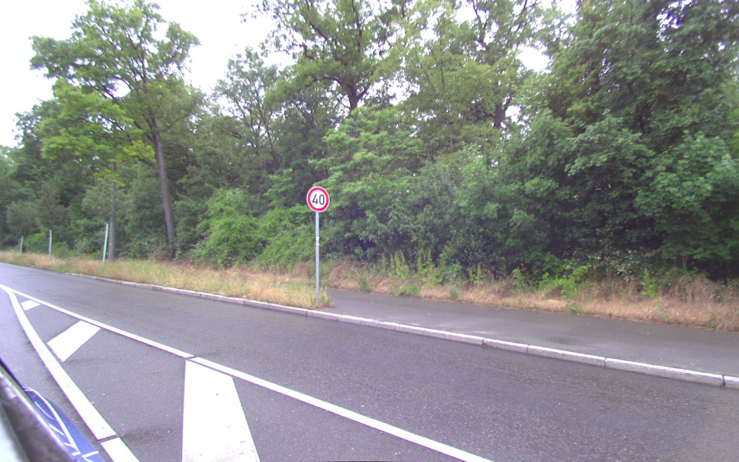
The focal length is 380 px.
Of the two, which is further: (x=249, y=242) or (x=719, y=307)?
(x=249, y=242)

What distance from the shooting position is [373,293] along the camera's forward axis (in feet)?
41.9

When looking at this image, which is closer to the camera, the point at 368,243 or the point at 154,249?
the point at 368,243

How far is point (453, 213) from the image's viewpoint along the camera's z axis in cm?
1264

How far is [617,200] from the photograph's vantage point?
34.0ft

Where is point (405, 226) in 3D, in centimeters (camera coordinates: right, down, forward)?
(146, -10, 1359)

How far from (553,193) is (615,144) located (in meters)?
2.18

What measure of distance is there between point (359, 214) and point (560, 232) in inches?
301

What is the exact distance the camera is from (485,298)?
10739mm

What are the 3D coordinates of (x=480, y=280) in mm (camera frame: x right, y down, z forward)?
(3297, 1409, 10860)

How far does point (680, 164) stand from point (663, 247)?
6.68 feet

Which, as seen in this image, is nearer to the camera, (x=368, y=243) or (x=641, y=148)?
(x=641, y=148)

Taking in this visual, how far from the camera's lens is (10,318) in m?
7.45

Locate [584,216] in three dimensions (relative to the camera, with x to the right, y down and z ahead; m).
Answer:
(6.10, -0.35, 10.63)

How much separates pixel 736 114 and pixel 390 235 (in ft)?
32.9

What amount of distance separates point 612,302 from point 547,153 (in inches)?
167

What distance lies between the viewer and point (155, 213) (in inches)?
1186

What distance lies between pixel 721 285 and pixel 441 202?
25.2 feet

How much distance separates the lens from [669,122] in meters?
9.23

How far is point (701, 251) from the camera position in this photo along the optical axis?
10104mm

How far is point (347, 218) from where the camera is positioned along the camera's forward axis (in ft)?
52.6

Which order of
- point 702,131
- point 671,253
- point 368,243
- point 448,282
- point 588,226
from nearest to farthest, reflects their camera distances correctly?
point 702,131 < point 671,253 < point 588,226 < point 448,282 < point 368,243

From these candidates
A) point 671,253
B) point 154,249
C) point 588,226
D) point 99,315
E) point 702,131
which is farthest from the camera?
point 154,249
